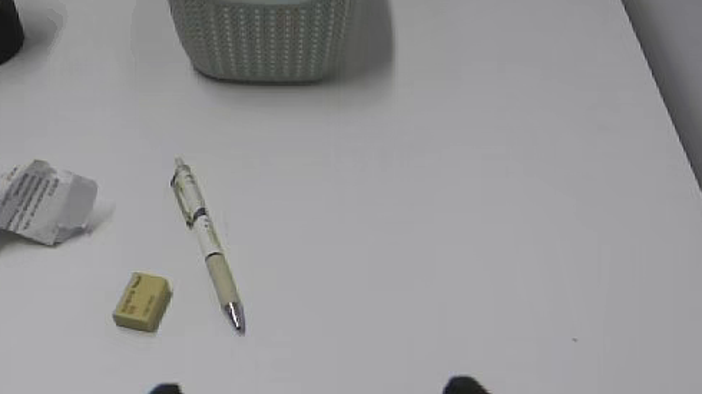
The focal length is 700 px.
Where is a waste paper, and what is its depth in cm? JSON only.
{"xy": [15, 205], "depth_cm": 41.8}
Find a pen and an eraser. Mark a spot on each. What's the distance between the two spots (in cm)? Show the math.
Pen: at (208, 241), depth ≈ 43.2 cm
Eraser: at (142, 298), depth ≈ 40.0 cm
Difference in the image plane ≈ 4.7 cm
Depth difference = 43.2 - 40.0 = 3.2 cm
Distance = sqrt(difference in the image plane^2 + depth difference^2) = sqrt(4.7^2 + 3.2^2) = 5.7 cm
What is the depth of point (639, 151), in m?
0.515
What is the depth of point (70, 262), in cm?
42.8
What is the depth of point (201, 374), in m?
0.384
